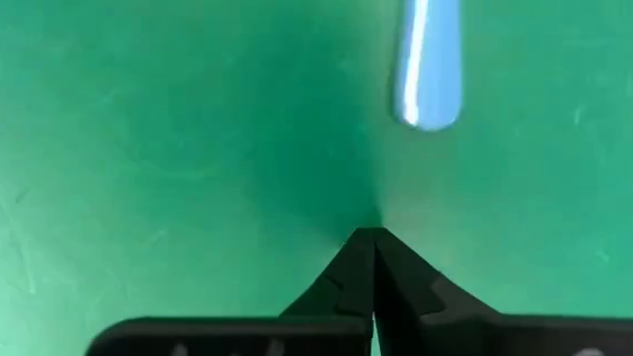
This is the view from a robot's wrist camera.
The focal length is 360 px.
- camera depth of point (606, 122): 10.3 cm
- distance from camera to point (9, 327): 11.7 cm
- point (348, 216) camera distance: 10.9 cm
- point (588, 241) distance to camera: 11.7 cm
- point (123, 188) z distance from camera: 10.3 cm
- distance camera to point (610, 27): 9.4 cm
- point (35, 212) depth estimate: 10.4 cm
